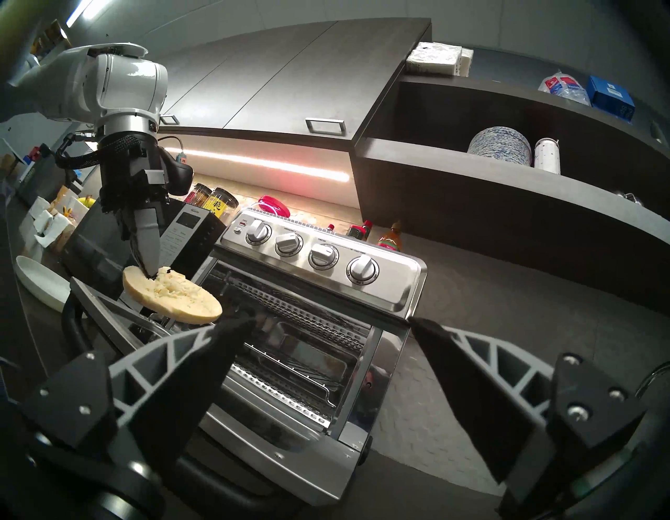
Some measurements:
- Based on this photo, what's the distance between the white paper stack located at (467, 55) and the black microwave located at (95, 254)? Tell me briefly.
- 1.331 meters
